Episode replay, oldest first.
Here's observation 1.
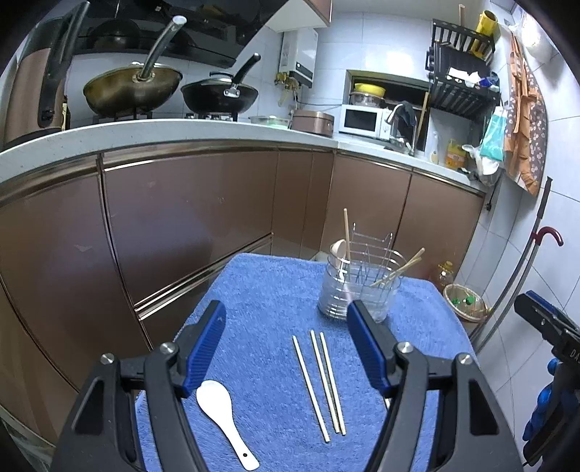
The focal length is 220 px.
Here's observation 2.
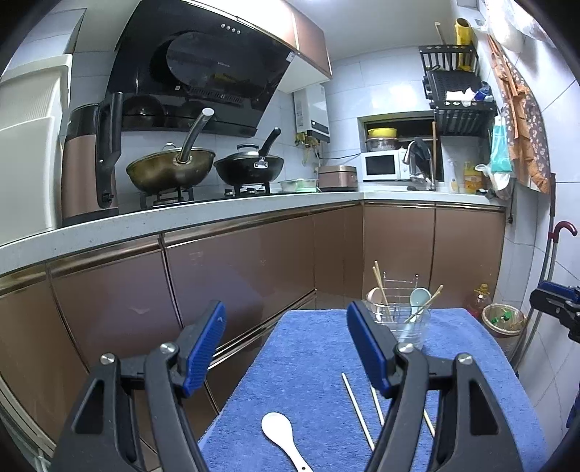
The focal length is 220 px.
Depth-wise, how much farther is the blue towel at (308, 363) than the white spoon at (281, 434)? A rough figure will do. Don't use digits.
Eighteen centimetres.

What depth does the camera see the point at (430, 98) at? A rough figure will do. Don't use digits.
Ninety-two centimetres.

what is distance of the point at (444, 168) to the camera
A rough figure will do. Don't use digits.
One hundred thirty-one centimetres.

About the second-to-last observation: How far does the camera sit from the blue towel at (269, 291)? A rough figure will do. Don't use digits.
Forty-seven centimetres.

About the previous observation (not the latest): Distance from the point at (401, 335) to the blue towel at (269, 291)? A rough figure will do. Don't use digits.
Twenty-nine centimetres.

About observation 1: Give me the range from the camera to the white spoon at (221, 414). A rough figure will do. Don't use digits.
Twenty-one centimetres.

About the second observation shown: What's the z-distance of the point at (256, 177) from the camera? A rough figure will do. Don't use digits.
Ninety centimetres.

